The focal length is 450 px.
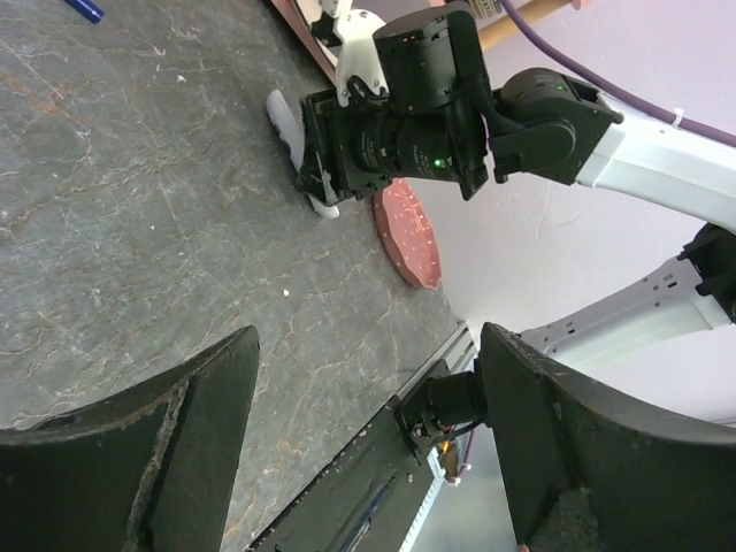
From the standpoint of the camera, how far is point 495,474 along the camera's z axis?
741 mm

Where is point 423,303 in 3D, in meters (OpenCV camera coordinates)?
(0.077, 0.041, 0.713)

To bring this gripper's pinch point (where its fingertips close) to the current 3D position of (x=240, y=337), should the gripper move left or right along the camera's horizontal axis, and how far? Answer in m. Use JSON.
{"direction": "left", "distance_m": 0.037}

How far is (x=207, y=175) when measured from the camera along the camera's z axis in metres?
0.368

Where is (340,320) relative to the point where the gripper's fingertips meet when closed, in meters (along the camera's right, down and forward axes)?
(-0.034, 0.026, 0.328)

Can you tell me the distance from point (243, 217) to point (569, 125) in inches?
10.52

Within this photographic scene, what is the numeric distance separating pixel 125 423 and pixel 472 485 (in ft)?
2.146

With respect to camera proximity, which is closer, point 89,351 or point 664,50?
point 89,351

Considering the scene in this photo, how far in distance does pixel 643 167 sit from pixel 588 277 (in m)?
0.503

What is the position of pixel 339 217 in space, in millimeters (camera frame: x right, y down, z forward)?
(-43, -72, 553)

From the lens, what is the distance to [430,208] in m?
0.859

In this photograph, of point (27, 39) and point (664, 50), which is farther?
point (664, 50)

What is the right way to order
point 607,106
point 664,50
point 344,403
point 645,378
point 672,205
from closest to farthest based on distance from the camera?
point 607,106, point 672,205, point 344,403, point 664,50, point 645,378

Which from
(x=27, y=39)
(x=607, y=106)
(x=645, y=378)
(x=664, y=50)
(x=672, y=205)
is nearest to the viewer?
(x=27, y=39)

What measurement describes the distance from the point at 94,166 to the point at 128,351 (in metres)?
0.118

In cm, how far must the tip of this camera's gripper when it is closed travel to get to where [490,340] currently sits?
3.9

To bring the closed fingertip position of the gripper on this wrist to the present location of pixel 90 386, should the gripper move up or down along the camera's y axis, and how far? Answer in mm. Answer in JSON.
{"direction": "down", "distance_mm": 38}

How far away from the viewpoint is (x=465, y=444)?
2.186 ft

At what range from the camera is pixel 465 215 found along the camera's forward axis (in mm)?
839

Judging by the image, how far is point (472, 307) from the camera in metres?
0.870

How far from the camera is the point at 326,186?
0.427 metres

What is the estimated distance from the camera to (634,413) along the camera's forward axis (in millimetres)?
79

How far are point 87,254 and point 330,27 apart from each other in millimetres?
252

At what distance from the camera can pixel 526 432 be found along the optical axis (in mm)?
104

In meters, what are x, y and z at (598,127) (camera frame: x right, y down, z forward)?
(0.155, -0.104, 0.311)

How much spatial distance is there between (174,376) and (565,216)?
788 millimetres

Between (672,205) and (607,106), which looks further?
(672,205)
